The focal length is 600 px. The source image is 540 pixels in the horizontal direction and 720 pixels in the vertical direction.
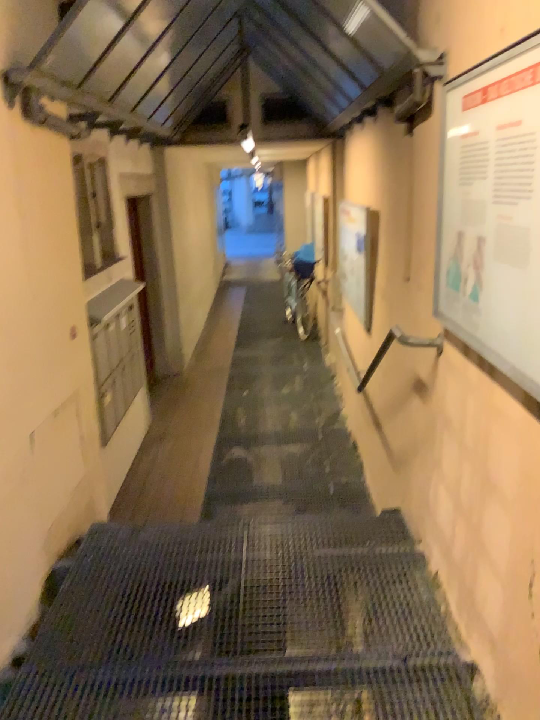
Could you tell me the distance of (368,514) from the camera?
319 cm

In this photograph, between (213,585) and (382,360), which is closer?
(213,585)

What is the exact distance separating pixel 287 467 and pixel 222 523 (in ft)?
5.40

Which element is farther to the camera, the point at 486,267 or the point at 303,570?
the point at 303,570

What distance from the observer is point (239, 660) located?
2174 mm

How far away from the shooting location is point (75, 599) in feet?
8.38

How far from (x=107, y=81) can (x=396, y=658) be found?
9.87ft

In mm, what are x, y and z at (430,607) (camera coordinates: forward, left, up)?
(2393, -649, -1026)

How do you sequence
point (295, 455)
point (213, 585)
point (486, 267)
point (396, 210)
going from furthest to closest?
point (295, 455), point (396, 210), point (213, 585), point (486, 267)

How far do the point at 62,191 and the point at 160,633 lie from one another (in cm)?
209

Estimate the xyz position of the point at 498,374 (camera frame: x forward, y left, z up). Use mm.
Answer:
(1943, -747, -72)

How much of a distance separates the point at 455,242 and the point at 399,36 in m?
1.10

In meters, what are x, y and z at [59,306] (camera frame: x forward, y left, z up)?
(2.88, 1.02, 0.22)

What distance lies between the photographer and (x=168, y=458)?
4.90 metres

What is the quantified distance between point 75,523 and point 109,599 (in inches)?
28.0

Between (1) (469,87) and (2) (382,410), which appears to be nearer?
(1) (469,87)

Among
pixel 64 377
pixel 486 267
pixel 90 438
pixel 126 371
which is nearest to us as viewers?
pixel 486 267

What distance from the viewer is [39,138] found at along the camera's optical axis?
8.70ft

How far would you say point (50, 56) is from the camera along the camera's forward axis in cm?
249

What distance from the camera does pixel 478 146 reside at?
1.94m

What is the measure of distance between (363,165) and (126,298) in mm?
2060

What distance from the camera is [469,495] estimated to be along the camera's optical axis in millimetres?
2170

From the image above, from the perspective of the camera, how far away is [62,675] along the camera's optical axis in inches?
84.1
